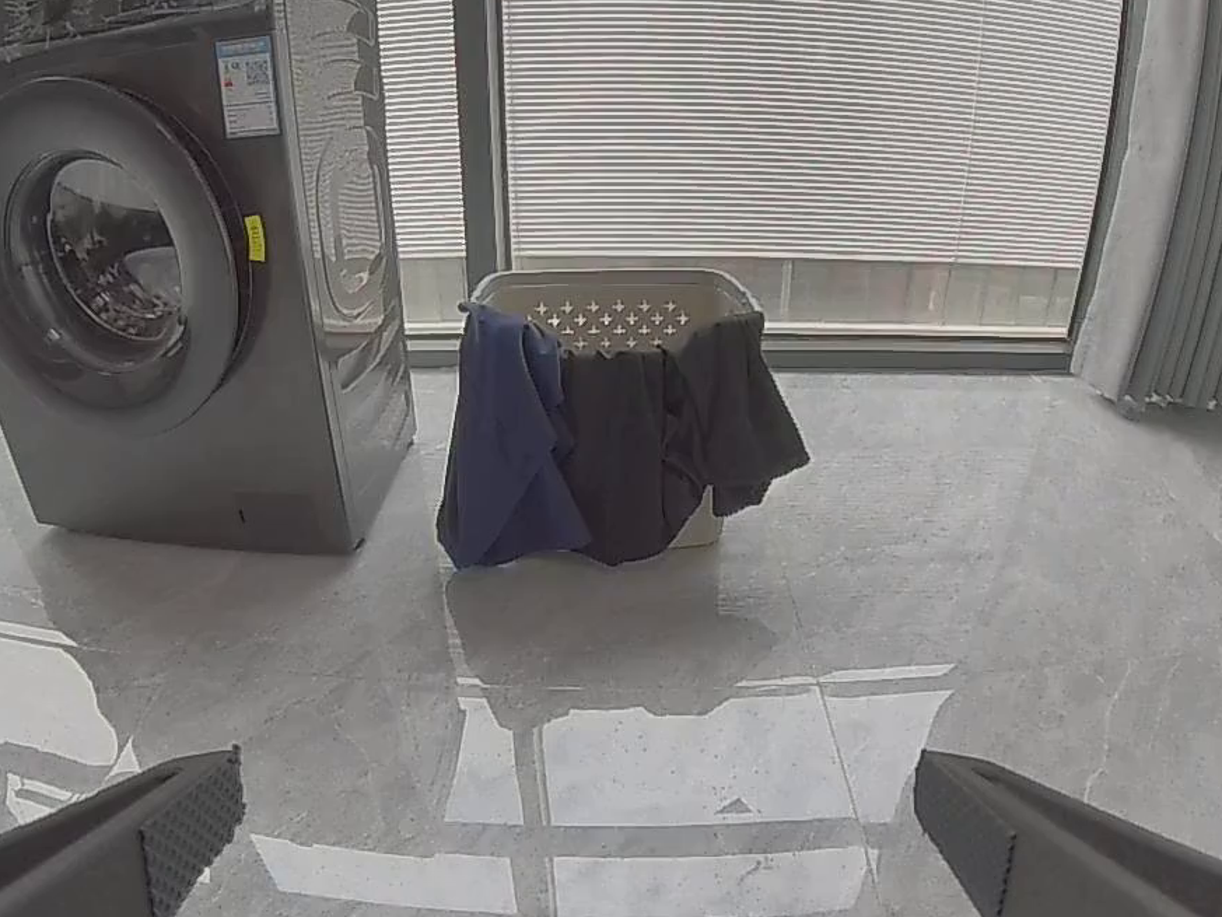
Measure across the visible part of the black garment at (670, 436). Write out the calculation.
Actual size ~ 29.1 cm
Edges: (562, 468), (784, 403)
Size in pixels = sqrt((784 - 562)**2 + (468 - 403)**2) = 231 px
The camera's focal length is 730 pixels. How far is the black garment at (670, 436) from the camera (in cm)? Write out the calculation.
Depth = focal length * actual size / size in pixels = 730 * 29.1 / 231 = 92.0 cm
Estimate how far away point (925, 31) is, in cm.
137.4
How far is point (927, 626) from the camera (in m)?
0.870
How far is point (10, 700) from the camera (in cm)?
75.1
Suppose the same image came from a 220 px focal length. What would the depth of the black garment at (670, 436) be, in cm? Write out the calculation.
Depth = focal length * actual size / size in pixels = 220 * 29.1 / 231 = 27.7 cm
